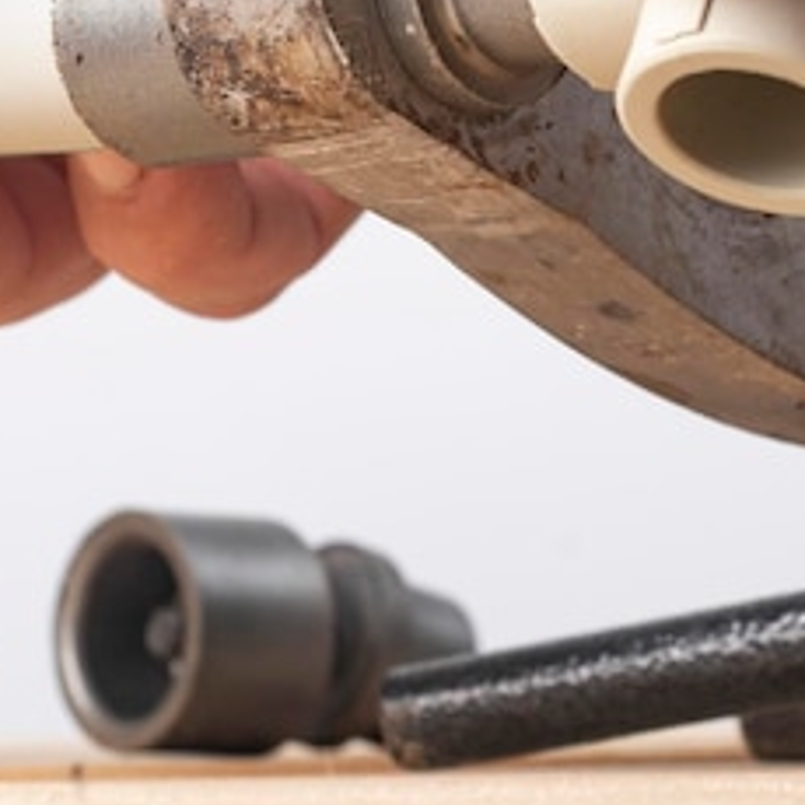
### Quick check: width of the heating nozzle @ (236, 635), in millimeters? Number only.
28

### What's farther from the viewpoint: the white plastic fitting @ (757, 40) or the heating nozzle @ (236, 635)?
heating nozzle

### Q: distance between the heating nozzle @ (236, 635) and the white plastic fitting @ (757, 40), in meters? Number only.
0.22

